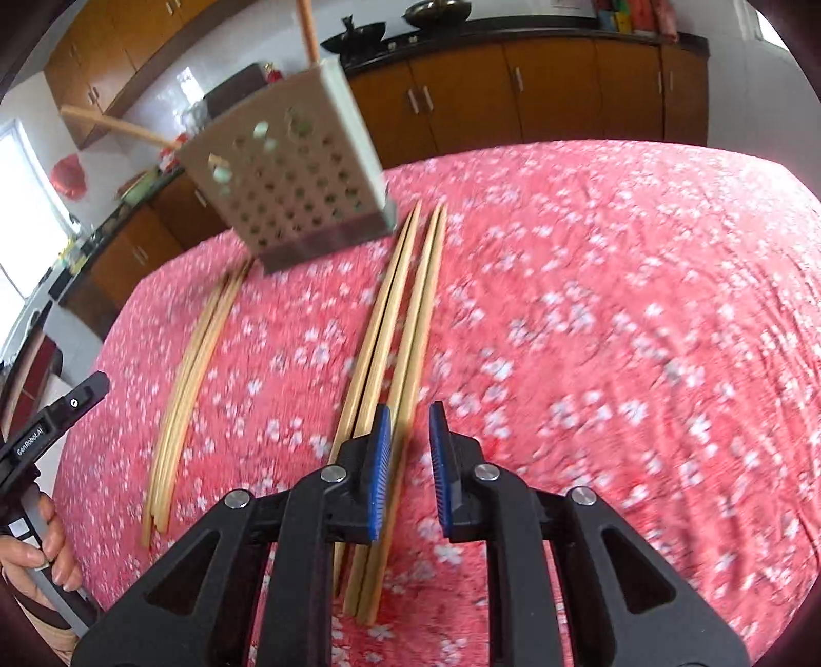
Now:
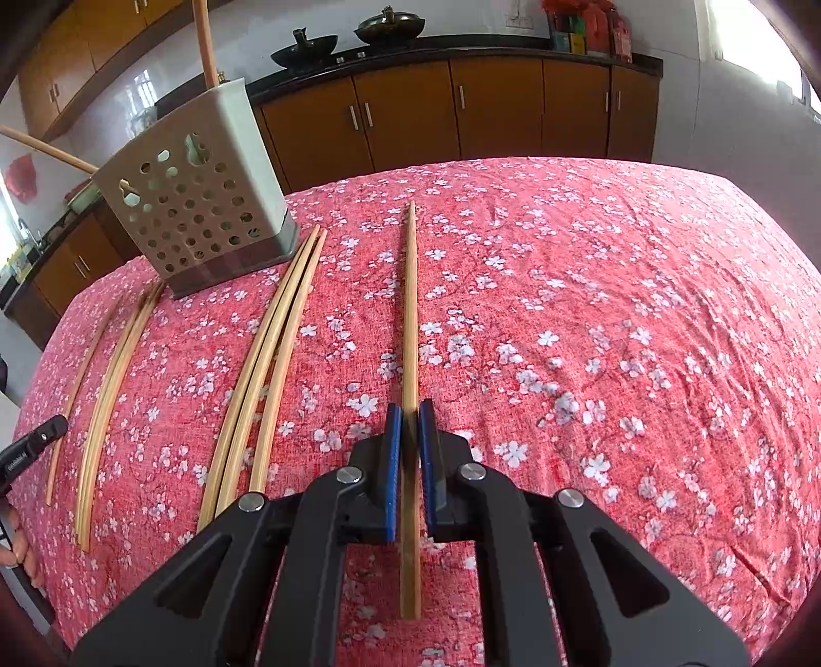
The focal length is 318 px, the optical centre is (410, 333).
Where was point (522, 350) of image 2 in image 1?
[634, 320]
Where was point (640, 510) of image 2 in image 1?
[731, 467]
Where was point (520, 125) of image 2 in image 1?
[578, 107]
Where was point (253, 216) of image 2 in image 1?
[358, 189]
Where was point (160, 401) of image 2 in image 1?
[263, 374]
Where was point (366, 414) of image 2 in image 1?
[501, 378]
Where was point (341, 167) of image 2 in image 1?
[406, 150]
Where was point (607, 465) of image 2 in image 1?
[708, 423]
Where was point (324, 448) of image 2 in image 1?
[461, 411]
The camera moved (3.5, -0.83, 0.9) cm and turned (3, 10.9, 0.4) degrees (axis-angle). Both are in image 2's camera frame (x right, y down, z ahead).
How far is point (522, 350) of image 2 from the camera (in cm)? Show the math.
Same point in image 1: (634, 320)
Lens distortion: too large to triangulate
Estimated depth ≈ 14.4 cm
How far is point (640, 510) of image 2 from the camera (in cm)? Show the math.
Same point in image 1: (731, 467)
Lens distortion: too large to triangulate
Estimated depth ≈ 8.6 cm
